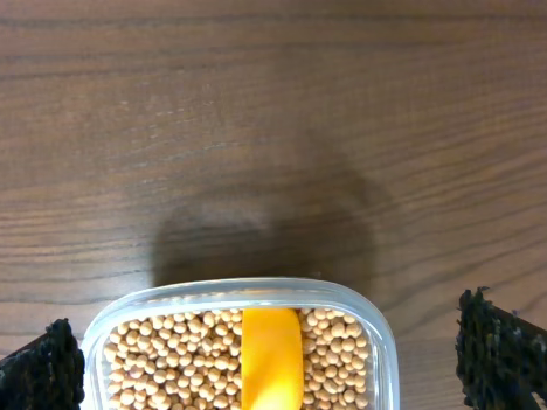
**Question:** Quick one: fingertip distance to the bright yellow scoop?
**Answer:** 0.098 meters

